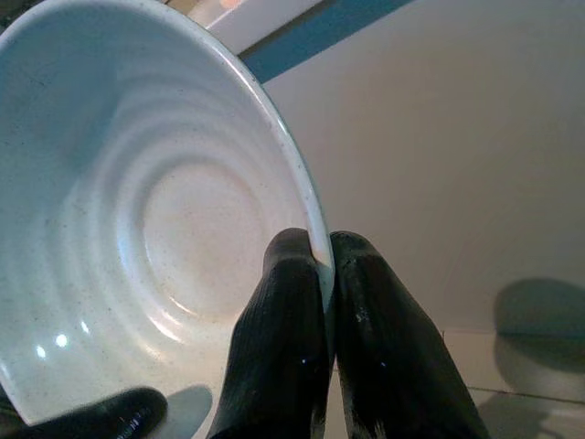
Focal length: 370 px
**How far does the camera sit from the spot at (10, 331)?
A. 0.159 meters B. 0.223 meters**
A

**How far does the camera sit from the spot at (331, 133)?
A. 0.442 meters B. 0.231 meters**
A

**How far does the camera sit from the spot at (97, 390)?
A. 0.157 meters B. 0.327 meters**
A

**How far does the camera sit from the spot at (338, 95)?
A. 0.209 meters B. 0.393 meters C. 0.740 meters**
B

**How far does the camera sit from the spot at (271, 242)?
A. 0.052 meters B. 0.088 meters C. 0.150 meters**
B

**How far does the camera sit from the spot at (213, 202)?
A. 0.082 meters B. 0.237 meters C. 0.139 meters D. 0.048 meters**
C

